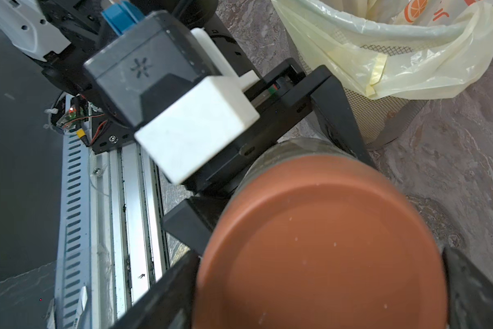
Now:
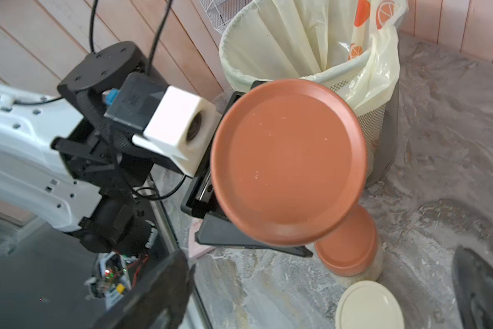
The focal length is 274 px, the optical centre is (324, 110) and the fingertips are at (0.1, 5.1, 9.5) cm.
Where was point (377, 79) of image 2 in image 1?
[453, 67]
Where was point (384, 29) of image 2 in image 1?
[491, 5]
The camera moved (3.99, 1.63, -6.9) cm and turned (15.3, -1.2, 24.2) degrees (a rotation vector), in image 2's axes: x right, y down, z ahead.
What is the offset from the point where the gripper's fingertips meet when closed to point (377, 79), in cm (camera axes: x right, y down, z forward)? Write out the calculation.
In image 1: (453, 67)
Lens distortion: small
Without the rotation = (453, 67) rotated by (-15.3, 1.2, -24.2) degrees = (442, 89)
Shift in x = 442 - 377 = 65 px
Pixels from centre = 442 - 324 = 118 px
Depth = (focal length × move right - pixels from centre × move ahead) / shift = (274 × 3.99 - 118 × (-6.9)) / 65 = (1093.26 - (-814.2)) / 65 = 1907.46 / 65 = 29.3 cm
Right of the camera ≈ 5.6 cm
Down from the camera ≈ -3.1 cm
From the fingertips = (right, down, depth) - fingertips = (5.6, -3.1, 29.3) - (0.1, 5.1, 9.5) = (5.5, -8.2, 19.8) cm
Between the fingers? no
